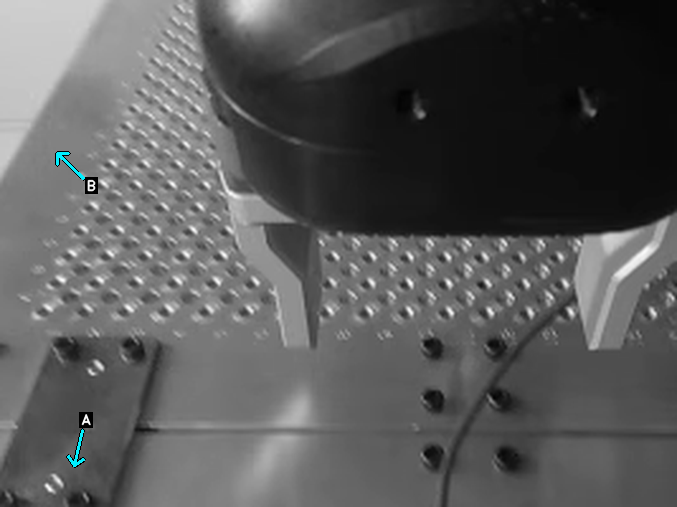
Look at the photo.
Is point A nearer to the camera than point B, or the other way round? point A
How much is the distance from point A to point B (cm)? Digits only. 23.5
